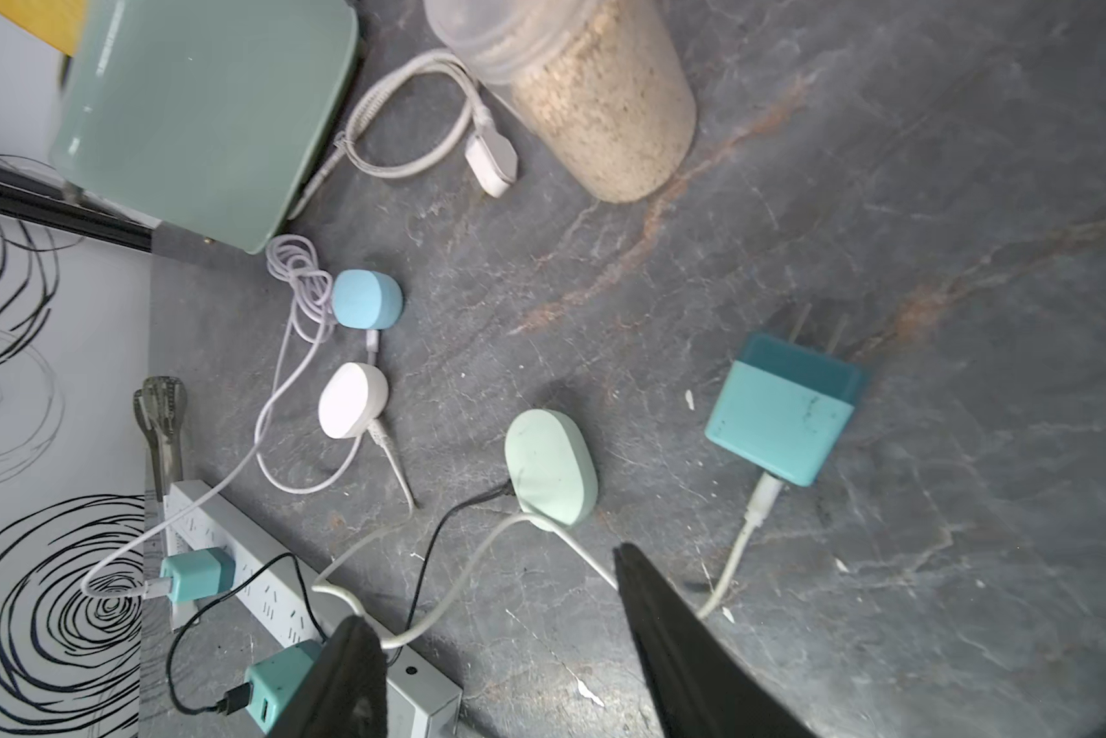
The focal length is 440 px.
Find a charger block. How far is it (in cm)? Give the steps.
Location: (783, 411)
Edge pixels: (758, 465), (809, 349)
Size in pixels = sqrt((809 - 758)^2 + (465 - 349)^2) = 127 px
Physical size ≈ 5.1 cm
Depth = focal length * physical size / size in pixels = 440 * 5.1 / 127 = 17.7 cm
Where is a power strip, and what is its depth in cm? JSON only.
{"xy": [424, 698], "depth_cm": 26.4}
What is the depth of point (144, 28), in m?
0.30
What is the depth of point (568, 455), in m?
0.24
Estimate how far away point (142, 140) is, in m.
0.34
